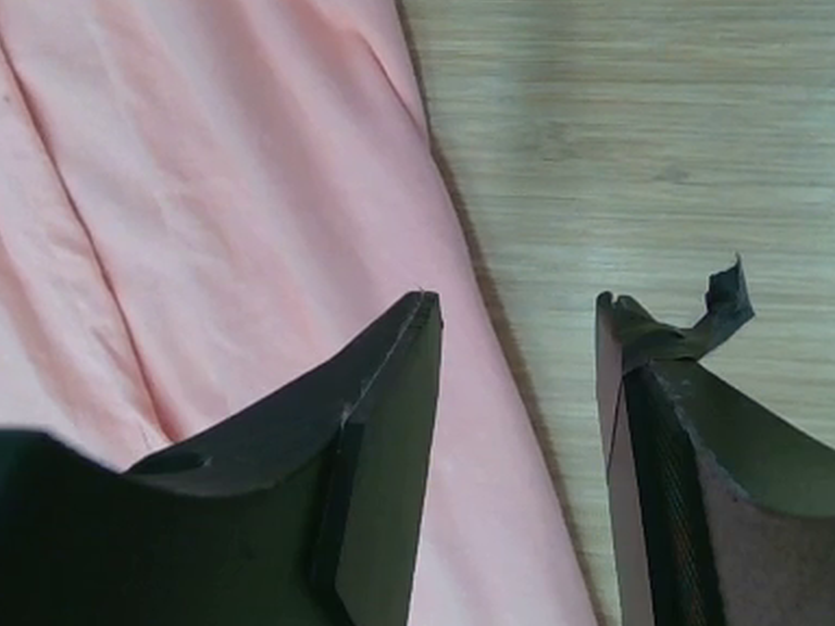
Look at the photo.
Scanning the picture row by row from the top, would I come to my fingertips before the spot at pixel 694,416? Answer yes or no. yes
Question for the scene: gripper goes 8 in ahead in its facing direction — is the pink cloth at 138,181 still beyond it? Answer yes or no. no
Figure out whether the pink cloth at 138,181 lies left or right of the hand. left
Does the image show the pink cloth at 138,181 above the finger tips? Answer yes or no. yes
